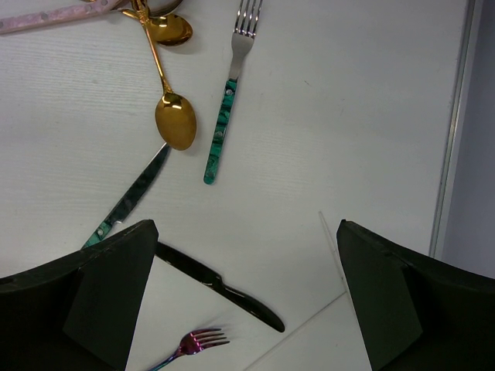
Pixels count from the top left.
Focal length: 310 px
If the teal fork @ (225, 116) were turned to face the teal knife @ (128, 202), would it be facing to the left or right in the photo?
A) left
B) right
A
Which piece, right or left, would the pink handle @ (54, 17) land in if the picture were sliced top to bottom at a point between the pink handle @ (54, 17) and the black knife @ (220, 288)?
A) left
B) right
A
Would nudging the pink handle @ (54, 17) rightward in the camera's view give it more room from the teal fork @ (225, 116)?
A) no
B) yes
A
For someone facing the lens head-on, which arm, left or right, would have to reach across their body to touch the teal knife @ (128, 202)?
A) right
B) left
B
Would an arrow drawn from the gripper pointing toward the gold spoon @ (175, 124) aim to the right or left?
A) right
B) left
B
